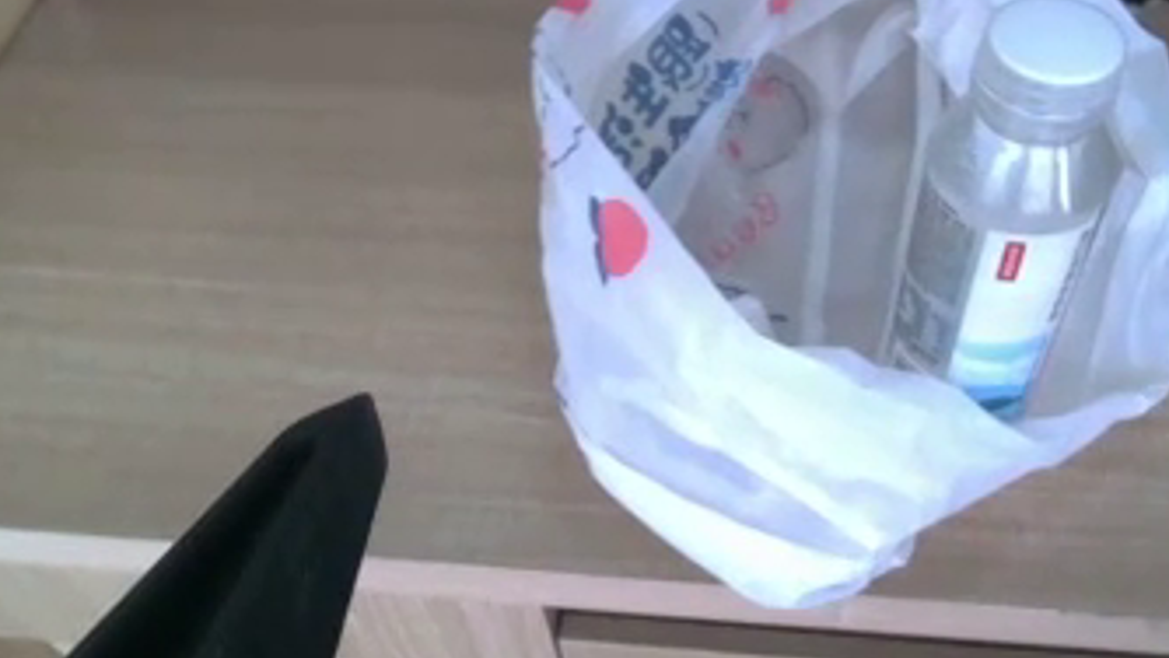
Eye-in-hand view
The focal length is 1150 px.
> The bag @ (761, 29) and the bottle @ (1023, 162): distance in centimeters? Digits only.
25.6
> I'm about to grab the bottle. How wide is it in centimeters? Digits only.
5.3
> Do you think the bottle or the bag @ (761, 29) is closer to the camera?
bottle
> Whats the length of the bottle
[centimeters] Digits only.
11.9
